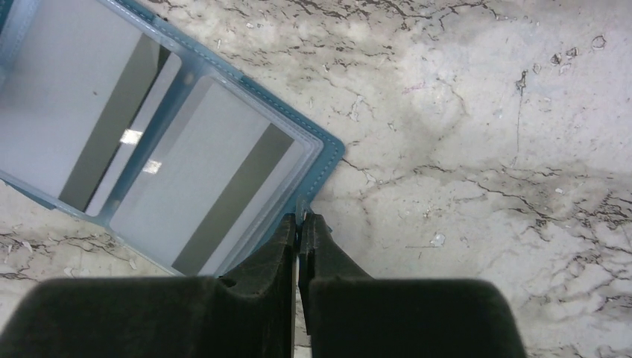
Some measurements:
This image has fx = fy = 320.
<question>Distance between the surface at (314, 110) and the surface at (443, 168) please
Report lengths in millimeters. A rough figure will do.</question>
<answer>68</answer>
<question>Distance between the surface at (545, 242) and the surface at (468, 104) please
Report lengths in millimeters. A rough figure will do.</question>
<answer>85</answer>
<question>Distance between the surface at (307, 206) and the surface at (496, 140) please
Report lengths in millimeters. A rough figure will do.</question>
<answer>96</answer>
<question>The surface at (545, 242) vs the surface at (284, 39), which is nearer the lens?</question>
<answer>surface at (284, 39)</answer>
